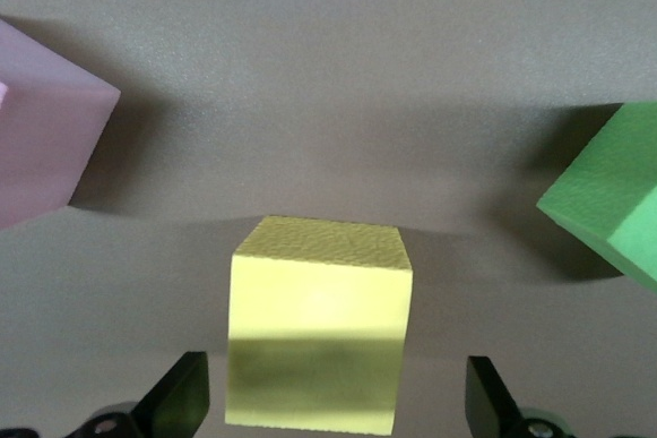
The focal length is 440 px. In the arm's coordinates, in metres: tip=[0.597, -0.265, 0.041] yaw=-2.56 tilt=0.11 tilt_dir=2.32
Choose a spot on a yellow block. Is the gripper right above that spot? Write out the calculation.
Yellow block: at (322, 288)
Where the gripper would land: (337, 376)
Gap right in the picture ≈ -0.003 m
Gap up in the picture ≈ 0.040 m
Picture right, in the arm's axes = (cos(yaw), sin(yaw)) = (cos(-2.56), sin(-2.56)) = (-0.836, -0.549)
Picture up, in the arm's axes = (-sin(yaw), cos(yaw)) = (0.549, -0.836)
Move = gap right × picture right + gap up × picture up = -0.003 × (-0.836, -0.549) + 0.040 × (0.549, -0.836) = (0.024, -0.032) m
New position = tip + move = (0.597, -0.265) + (0.024, -0.032) = (0.621, -0.297) m
Length of the move = √(0.024² + (-0.032)²) = 0.040 m
Lined up (within 0.02 m)? 0.040 ≥ 0.02, so no
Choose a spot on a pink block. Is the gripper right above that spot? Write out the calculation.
Pink block: at (57, 106)
Where the gripper would land: (337, 376)
Gap right in the picture ≈ -0.092 m
Gap up in the picture ≈ 0.101 m
Picture right, in the arm's axes = (cos(yaw), sin(yaw)) = (cos(-2.56), sin(-2.56)) = (-0.836, -0.549)
Picture up, in the arm's axes = (-sin(yaw), cos(yaw)) = (0.549, -0.836)
Move = gap right × picture right + gap up × picture up = -0.092 × (-0.836, -0.549) + 0.101 × (0.549, -0.836) = (0.132, -0.034) m
New position = tip + move = (0.597, -0.265) + (0.132, -0.034) = (0.729, -0.299) m
Length of the move = √(0.132² + (-0.034)²) = 0.136 m
Lined up (within 0.02 m)? 0.136 ≥ 0.02, so no
